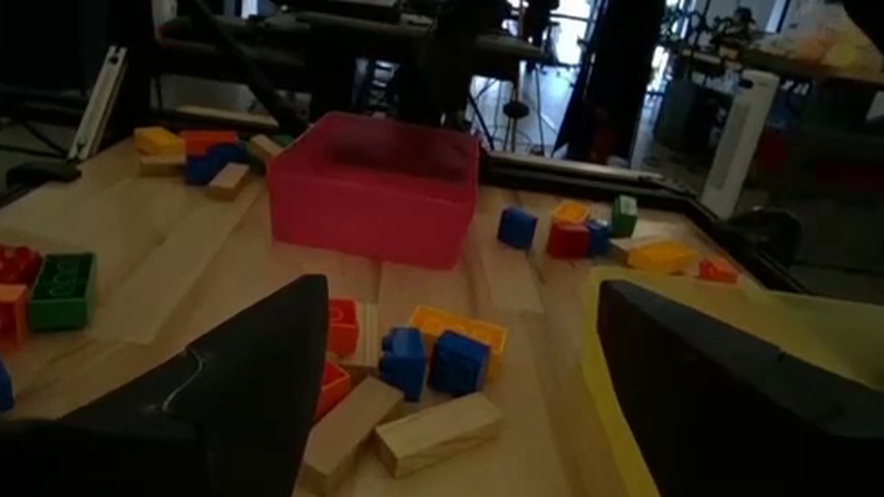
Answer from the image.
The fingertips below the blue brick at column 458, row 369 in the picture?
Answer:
Nope.
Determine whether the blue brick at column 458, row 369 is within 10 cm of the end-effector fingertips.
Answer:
Nope.
